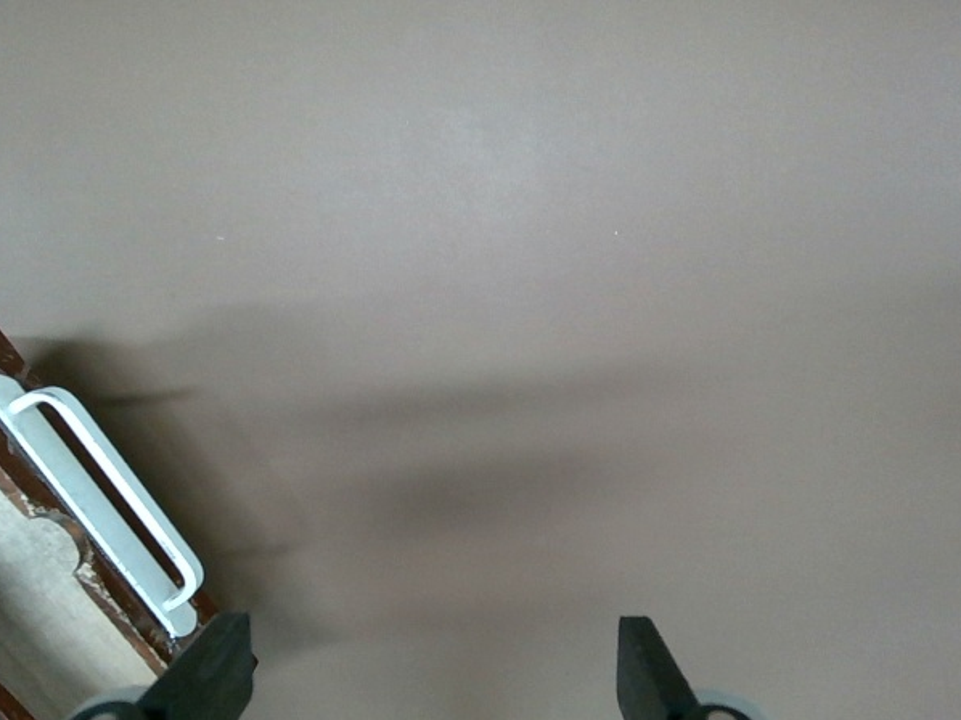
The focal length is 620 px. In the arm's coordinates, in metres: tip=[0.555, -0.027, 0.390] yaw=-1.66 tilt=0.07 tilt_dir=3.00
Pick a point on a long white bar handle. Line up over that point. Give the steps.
Long white bar handle: at (15, 405)
Spot straight below the gripper: (460, 347)
Error right in the picture ~ -0.277 m
Error up in the picture ~ -0.008 m
Picture right, in the arm's axes = (cos(yaw), sin(yaw)) = (cos(-1.66), sin(-1.66)) = (-0.089, -0.996)
Picture up, in the arm's axes = (-sin(yaw), cos(yaw)) = (0.996, -0.089)
Move = error right * picture right + error up * picture up = -0.277 * (-0.089, -0.996) + (-0.008) * (0.996, -0.089) = (0.017, 0.277) m
New position = tip + move = (0.555, -0.027) + (0.017, 0.277) = (0.572, 0.250) m
Length of the move = sqrt(0.017**2 + 0.277**2) = 0.278 m
Lined up before the move (within 0.02 m)? 0.278 >= 0.02, so no
